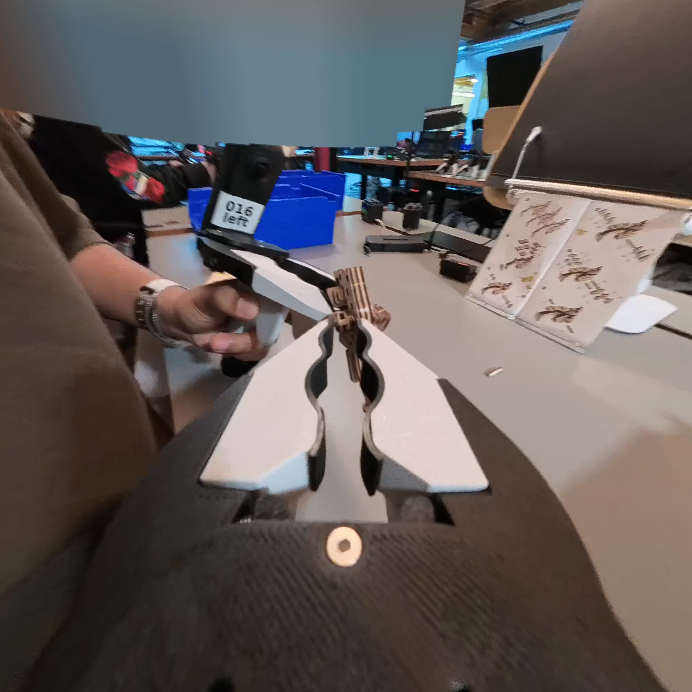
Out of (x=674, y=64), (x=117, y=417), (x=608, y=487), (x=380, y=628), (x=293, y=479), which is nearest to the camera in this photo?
(x=380, y=628)

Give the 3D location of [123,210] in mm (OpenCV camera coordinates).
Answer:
(-693, -421, 904)

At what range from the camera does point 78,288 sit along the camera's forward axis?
0.617 ft

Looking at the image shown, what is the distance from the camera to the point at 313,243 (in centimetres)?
66.6

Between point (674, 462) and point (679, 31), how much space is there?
46.1cm

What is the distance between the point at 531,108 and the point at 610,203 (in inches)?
8.25

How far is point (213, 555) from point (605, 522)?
25.1cm

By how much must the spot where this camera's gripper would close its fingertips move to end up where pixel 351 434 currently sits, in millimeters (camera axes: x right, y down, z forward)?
(5, 89, 93)

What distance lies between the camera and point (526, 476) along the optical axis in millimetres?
65

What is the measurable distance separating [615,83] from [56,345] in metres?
0.620

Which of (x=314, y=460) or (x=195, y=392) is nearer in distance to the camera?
(x=314, y=460)

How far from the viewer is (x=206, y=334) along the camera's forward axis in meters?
0.270

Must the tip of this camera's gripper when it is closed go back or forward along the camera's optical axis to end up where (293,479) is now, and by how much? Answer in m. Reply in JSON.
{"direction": "back", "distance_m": 0.085}

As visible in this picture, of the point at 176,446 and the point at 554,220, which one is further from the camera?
the point at 554,220

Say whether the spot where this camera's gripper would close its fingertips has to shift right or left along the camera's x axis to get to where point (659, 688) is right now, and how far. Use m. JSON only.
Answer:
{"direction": "right", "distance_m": 0.043}

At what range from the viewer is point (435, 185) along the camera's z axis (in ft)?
7.242

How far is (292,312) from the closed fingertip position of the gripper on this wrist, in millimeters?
96

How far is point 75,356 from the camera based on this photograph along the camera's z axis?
16.7cm

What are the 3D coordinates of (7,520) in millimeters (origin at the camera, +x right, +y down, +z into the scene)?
(-140, 72, 120)

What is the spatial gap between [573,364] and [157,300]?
443 millimetres

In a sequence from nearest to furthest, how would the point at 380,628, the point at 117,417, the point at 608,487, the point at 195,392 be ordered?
the point at 380,628
the point at 117,417
the point at 608,487
the point at 195,392

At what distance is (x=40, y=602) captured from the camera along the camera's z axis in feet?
0.402

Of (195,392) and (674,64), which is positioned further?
(674,64)

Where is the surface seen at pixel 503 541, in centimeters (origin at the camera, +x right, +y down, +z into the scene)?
(3.0, 3.7, 5.4)

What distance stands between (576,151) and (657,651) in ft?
1.608

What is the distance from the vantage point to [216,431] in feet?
0.247

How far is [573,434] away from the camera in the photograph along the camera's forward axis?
248 millimetres
